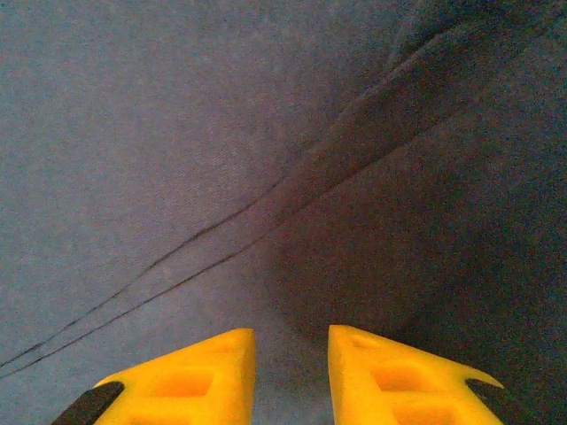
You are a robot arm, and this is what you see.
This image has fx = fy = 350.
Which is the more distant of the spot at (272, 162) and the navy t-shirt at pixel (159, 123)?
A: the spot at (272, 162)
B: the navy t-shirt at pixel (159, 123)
B
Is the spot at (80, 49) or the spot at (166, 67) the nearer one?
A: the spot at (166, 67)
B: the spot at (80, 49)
A
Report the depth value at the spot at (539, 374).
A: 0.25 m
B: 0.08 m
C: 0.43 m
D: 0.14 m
B
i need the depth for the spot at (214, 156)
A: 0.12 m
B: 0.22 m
A
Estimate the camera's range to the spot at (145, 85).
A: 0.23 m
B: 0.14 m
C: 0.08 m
B
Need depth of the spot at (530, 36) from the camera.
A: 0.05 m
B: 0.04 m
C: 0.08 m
C
